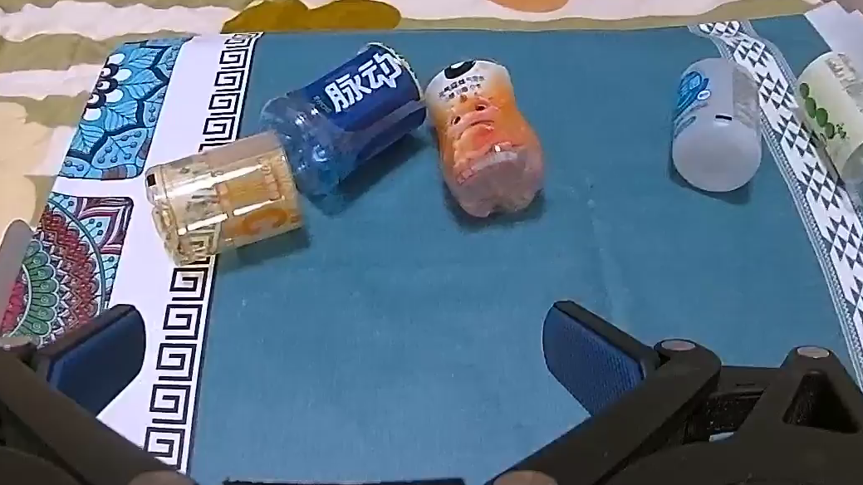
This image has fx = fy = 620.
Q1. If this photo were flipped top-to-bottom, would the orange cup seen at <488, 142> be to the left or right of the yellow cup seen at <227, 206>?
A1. right

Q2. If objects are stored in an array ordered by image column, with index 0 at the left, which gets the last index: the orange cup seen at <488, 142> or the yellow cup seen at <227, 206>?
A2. the orange cup

